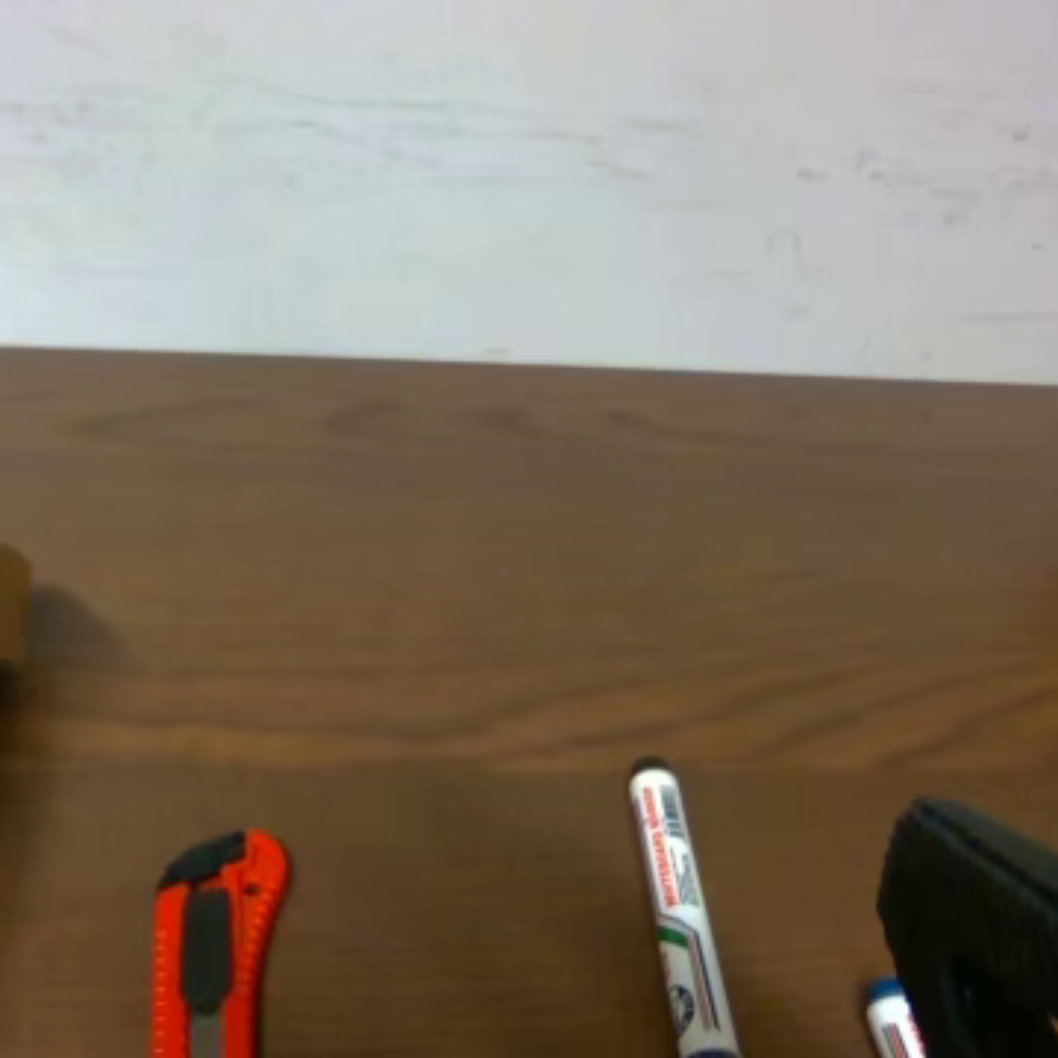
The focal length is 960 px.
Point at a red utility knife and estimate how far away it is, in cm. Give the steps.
Location: (227, 880)
Opposite edges: (158, 941), (267, 945)
Size in the image = √((267 - 158)² + (945 - 941)²) = 109 px
Physical size ≈ 3.0 cm
Distance from the camera = focal length · physical size / size in the image = 960 · 3.0 / 109 = 26.4 cm
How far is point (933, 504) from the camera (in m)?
0.515
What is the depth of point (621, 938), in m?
0.281
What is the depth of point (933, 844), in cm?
8.4
